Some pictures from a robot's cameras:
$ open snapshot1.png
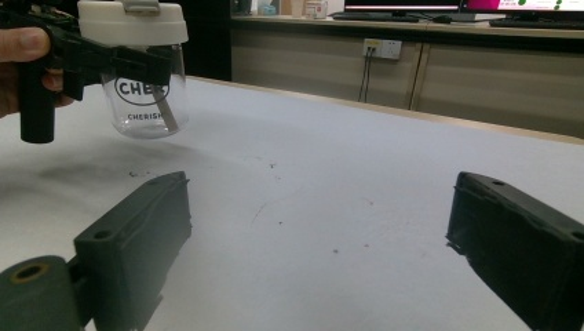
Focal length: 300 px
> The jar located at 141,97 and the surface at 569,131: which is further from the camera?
the surface at 569,131
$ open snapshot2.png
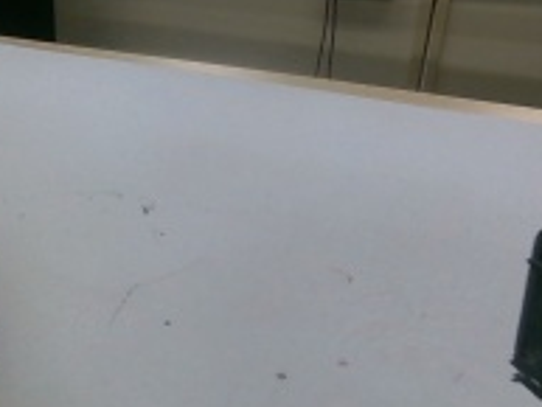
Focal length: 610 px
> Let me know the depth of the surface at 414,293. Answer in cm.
about 24.7 centimeters
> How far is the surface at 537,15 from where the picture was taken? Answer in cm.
about 139.7 centimeters
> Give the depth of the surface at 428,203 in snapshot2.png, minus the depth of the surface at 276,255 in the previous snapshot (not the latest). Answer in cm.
12.2 centimeters
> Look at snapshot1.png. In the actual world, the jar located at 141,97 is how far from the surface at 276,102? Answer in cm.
about 24.8 centimeters
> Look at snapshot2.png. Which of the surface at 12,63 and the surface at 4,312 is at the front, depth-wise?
the surface at 4,312
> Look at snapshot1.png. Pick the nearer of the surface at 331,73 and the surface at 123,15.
the surface at 123,15
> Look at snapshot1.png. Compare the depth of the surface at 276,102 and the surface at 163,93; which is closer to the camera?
the surface at 163,93
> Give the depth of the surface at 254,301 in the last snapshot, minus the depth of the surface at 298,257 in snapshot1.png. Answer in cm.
4.2 centimeters
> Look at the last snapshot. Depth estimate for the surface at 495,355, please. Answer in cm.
about 21.8 centimeters
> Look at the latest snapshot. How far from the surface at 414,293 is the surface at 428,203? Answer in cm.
about 8.0 centimeters
